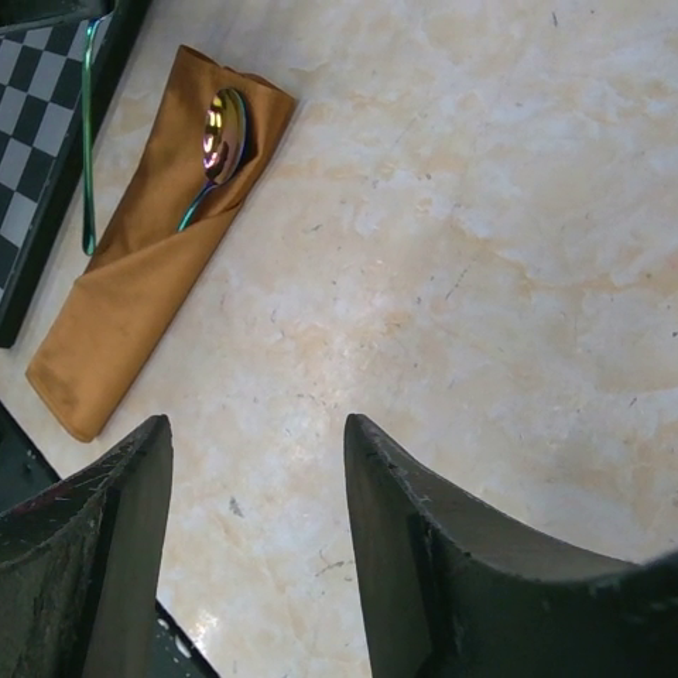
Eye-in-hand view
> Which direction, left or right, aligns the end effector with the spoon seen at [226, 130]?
Looks like left.
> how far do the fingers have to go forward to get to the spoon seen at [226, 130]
The spoon seen at [226, 130]: 231 mm.
